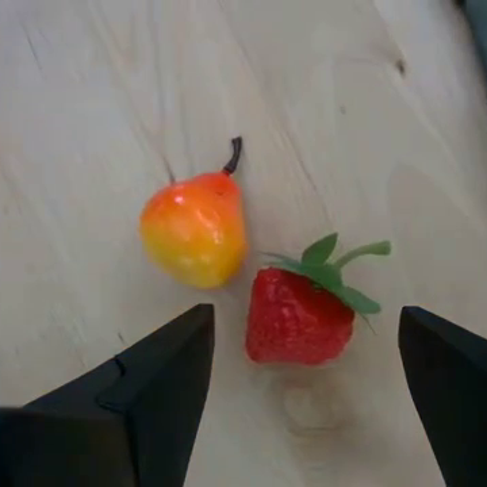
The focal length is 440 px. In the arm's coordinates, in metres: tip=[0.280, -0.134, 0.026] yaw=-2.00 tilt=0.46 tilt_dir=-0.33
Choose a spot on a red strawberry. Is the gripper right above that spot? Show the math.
Red strawberry: at (298, 314)
Spot straight below the gripper: (303, 322)
Error right in the image ≈ -0.002 m
Error up in the image ≈ 0.001 m
Image right, in the arm's axes = (cos(yaw), sin(yaw)) = (cos(-2.00), sin(-2.00)) = (-0.416, -0.909)
Image up, in the arm's axes = (-sin(yaw), cos(yaw)) = (0.909, -0.416)
Move = error right × image right + error up × image up = -0.002 × (-0.416, -0.909) + 0.001 × (0.909, -0.416) = (0.002, 0.001) m
Goal = tip + move = (0.280, -0.134) + (0.002, 0.001) = (0.282, -0.133) m
Distance to move = √(0.002² + 0.001²) = 0.002 m
Lined up (within 0.02 m)? 0.002 < 0.02, so yes
